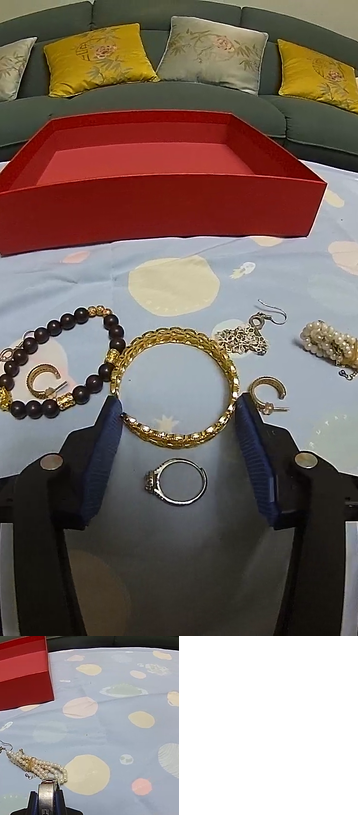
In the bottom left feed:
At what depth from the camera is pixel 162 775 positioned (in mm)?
166

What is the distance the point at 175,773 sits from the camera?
0.168 meters

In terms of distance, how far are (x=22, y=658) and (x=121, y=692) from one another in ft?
0.870

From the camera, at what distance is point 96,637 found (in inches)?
33.44

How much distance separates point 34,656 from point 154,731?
1.046 ft

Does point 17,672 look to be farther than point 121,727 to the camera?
Yes

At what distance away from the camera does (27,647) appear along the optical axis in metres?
0.402

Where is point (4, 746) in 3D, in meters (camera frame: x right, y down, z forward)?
(-0.102, 0.024, 0.199)

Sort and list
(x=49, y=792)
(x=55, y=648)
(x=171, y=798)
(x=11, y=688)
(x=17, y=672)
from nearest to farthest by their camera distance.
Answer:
1. (x=49, y=792)
2. (x=171, y=798)
3. (x=11, y=688)
4. (x=17, y=672)
5. (x=55, y=648)

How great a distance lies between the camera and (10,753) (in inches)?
7.11

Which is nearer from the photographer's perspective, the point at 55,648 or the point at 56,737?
the point at 56,737

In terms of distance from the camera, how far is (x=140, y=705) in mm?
247

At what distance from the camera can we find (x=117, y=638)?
0.872 m

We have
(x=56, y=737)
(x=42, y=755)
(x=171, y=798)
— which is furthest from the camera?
(x=56, y=737)

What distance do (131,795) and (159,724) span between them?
0.348 ft

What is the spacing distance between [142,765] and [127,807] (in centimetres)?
4.8

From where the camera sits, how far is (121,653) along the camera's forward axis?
14.99 inches

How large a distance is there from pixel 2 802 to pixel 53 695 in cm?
16.2

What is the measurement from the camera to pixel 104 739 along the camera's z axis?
20.2 cm

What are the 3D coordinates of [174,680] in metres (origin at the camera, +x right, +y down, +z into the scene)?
(0.163, -0.087, 0.303)

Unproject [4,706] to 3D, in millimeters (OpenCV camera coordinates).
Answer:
(-124, -31, 244)

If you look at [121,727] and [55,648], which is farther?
[55,648]

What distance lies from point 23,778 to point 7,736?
70 mm
